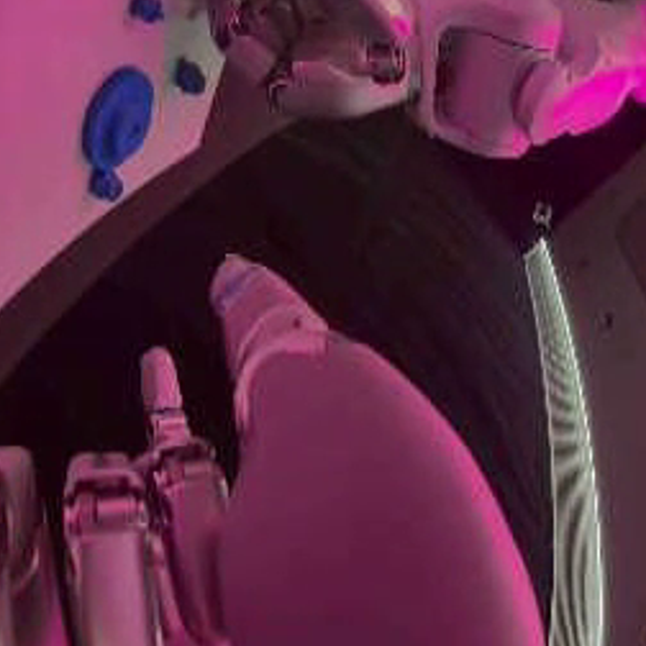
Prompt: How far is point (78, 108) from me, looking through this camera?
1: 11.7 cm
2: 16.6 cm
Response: 2: 16.6 cm

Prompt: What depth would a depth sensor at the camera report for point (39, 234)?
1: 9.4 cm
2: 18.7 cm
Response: 2: 18.7 cm

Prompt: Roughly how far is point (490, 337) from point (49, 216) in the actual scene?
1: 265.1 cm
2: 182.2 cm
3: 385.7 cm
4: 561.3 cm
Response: 2: 182.2 cm

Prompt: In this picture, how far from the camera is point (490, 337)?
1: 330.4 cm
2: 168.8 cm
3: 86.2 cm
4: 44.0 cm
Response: 2: 168.8 cm

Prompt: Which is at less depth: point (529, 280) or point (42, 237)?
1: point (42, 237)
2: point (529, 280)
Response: 1: point (42, 237)

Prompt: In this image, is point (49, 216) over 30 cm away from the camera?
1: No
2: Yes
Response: 1: No

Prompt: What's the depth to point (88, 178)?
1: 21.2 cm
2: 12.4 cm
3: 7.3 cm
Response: 1: 21.2 cm

